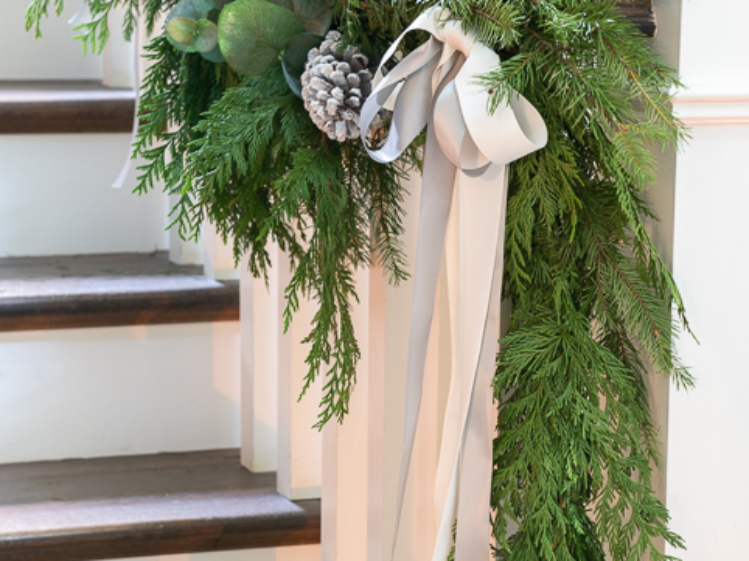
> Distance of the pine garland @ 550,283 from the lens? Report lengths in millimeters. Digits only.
1730
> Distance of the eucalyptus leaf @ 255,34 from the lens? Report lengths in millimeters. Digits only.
1889
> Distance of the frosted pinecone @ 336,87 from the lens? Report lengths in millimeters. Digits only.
1803
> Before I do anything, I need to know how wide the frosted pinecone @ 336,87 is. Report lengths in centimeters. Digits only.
6.9
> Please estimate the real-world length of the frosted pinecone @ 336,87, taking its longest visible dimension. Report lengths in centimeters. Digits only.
10.8
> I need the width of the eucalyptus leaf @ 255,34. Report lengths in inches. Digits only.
2.9
